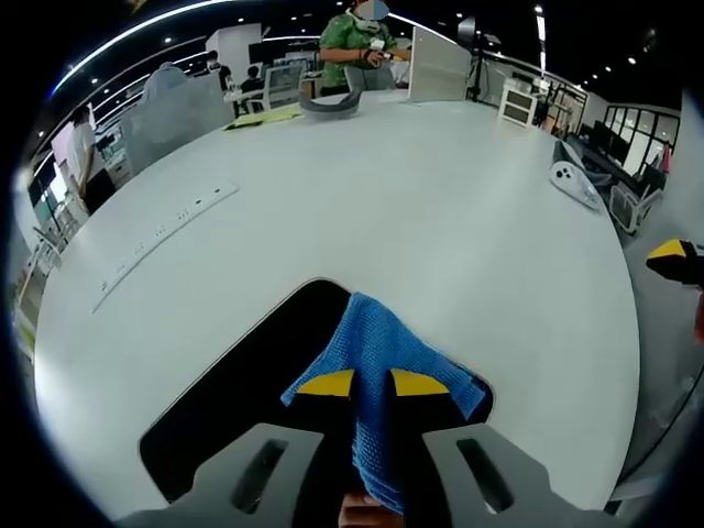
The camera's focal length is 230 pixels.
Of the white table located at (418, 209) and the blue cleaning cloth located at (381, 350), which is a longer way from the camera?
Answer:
The white table
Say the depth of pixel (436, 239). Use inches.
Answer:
Around 8.6 in
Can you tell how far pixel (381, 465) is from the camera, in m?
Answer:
Around 0.081 m
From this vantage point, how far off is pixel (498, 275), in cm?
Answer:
Around 19.0 cm
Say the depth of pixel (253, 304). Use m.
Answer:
Around 0.168 m
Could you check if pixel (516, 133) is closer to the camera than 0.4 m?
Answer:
No
